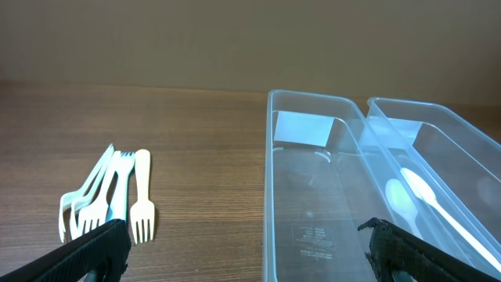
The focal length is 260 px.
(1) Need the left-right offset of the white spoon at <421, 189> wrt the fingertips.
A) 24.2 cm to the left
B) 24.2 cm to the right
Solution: B) 24.2 cm to the right
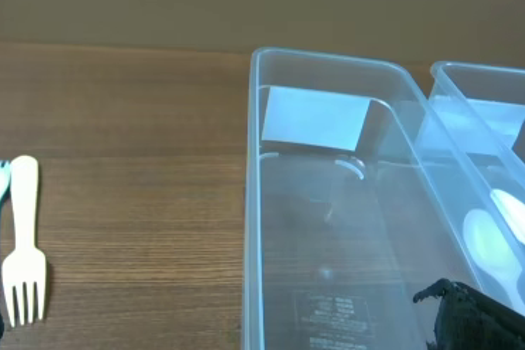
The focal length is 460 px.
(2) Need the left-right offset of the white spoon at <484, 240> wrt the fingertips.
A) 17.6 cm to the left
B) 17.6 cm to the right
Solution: B) 17.6 cm to the right
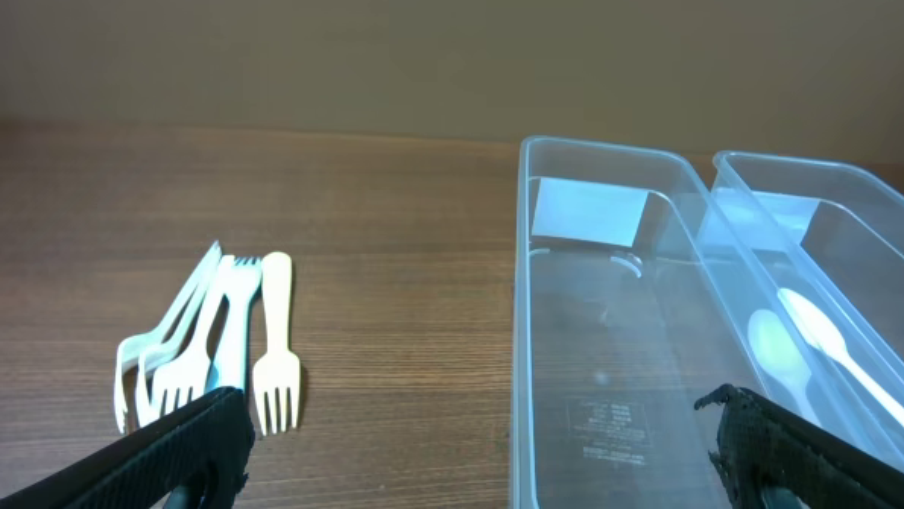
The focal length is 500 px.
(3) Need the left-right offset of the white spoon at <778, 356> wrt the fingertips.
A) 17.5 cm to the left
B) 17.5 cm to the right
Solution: B) 17.5 cm to the right
